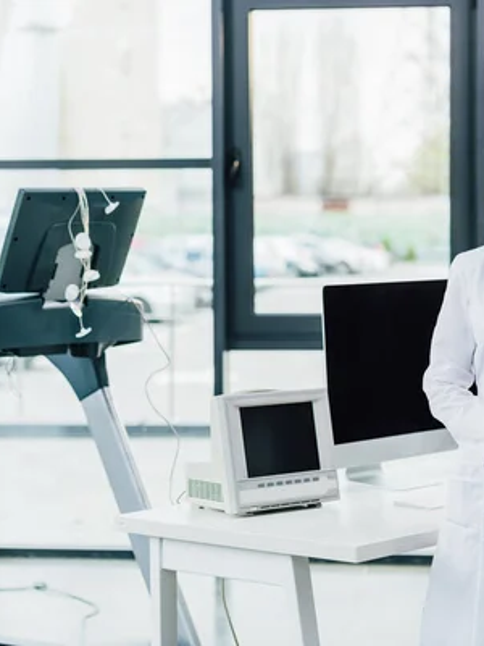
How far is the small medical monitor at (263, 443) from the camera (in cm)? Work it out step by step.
Opposite edges: (186, 470), (337, 471)
Actual size ≈ 28.8 cm
Apparent size = √((337 - 186)² + (471 - 470)²) = 151 px
Focal length ≈ 1380 px
Depth = focal length × actual size / apparent size = 1380 × 28.8 / 151 = 263.2 cm
